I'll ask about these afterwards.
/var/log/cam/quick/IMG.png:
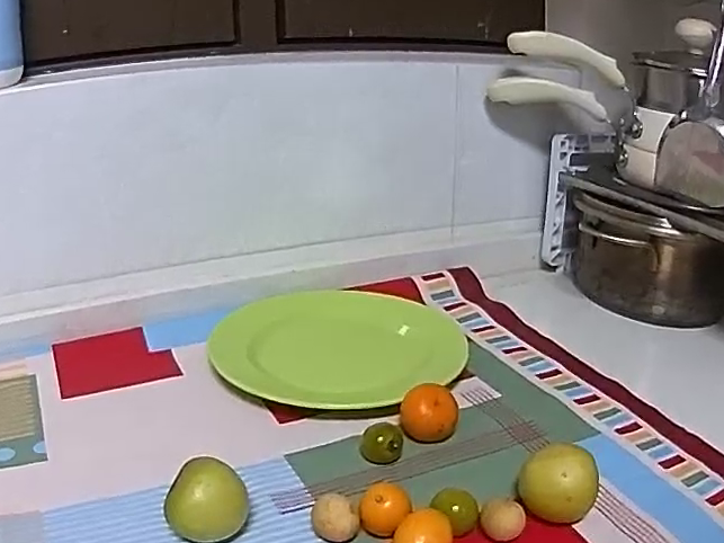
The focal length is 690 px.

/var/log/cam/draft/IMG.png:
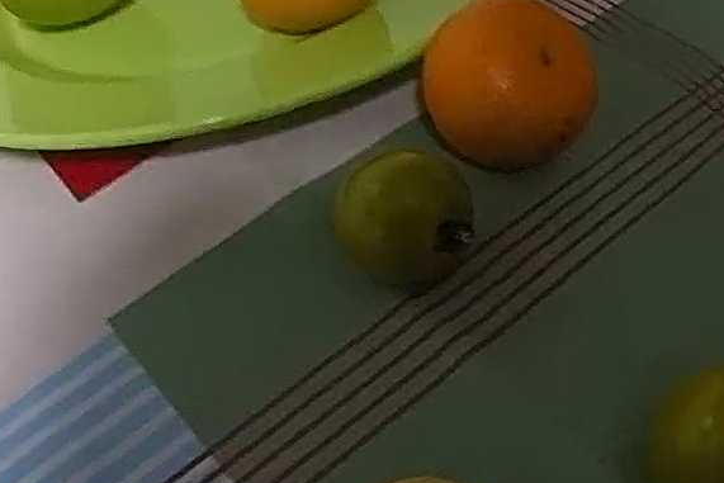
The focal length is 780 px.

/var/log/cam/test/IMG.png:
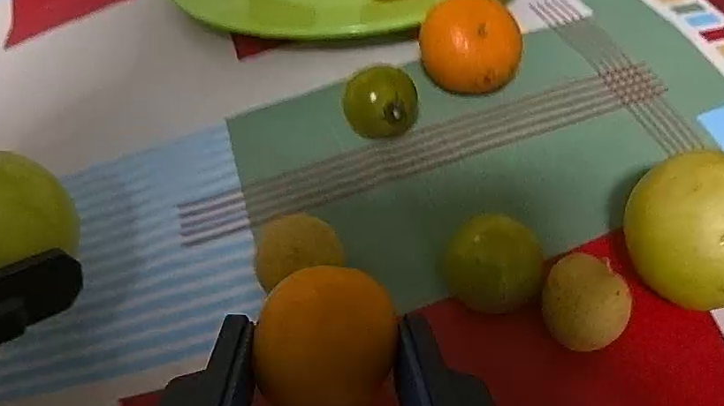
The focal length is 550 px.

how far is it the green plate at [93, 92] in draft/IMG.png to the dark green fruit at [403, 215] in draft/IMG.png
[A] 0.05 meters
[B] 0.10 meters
B
